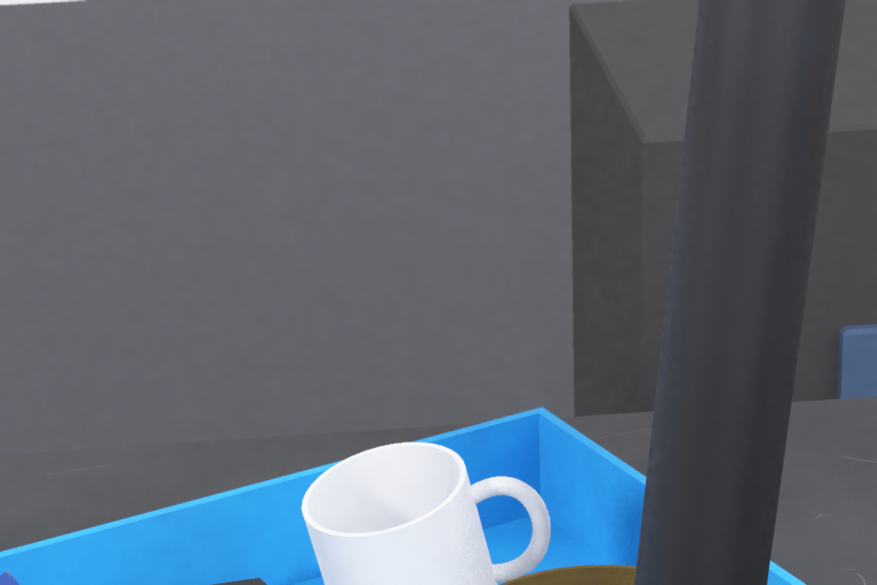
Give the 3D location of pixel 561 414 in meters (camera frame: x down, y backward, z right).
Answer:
(0.170, -3.300, 0.172)

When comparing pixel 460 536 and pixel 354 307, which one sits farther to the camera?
pixel 354 307

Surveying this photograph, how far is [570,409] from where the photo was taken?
3.316 m

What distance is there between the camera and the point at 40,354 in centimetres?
356.1

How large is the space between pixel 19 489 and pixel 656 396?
80.9 centimetres

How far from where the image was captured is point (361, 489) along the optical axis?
51.49 inches

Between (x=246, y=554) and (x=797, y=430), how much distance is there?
43.1 centimetres

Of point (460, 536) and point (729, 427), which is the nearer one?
point (729, 427)

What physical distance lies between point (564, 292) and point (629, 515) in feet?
7.491

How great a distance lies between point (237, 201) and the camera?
13.688ft

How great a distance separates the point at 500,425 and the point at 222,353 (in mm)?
2066

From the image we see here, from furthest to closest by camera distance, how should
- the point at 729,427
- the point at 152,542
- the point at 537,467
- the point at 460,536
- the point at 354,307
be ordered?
the point at 354,307 → the point at 537,467 → the point at 152,542 → the point at 460,536 → the point at 729,427

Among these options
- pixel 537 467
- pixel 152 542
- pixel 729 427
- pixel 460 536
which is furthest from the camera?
pixel 537 467

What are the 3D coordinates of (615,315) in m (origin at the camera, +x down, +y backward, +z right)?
(0.023, -2.373, 0.177)

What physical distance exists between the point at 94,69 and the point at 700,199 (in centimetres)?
422.8

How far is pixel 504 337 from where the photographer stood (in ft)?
11.684

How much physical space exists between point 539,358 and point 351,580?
2248mm

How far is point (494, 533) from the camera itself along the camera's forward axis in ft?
4.994

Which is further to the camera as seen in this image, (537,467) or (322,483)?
(537,467)

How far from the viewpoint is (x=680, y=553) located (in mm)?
900

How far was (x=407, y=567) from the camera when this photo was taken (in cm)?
123.3

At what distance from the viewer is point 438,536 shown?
4.049ft

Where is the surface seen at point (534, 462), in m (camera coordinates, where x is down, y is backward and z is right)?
(0.110, -1.531, 0.062)
